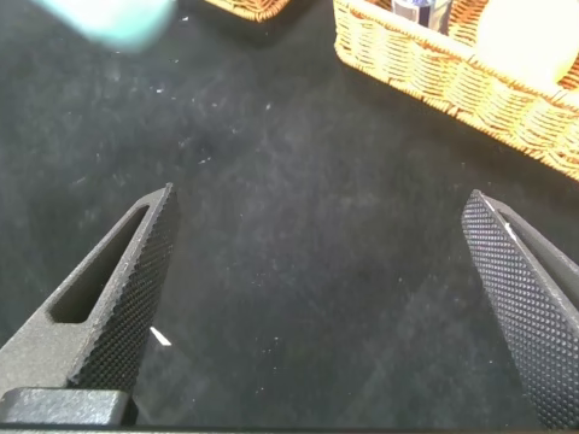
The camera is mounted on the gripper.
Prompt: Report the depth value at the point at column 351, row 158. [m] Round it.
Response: 0.31 metres

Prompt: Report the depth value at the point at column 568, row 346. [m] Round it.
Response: 0.08 metres

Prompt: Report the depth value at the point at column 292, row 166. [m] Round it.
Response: 0.32 metres

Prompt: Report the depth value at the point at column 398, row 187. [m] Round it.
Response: 0.30 metres

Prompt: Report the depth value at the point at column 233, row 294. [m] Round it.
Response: 0.29 metres

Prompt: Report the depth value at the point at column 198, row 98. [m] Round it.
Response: 0.37 metres

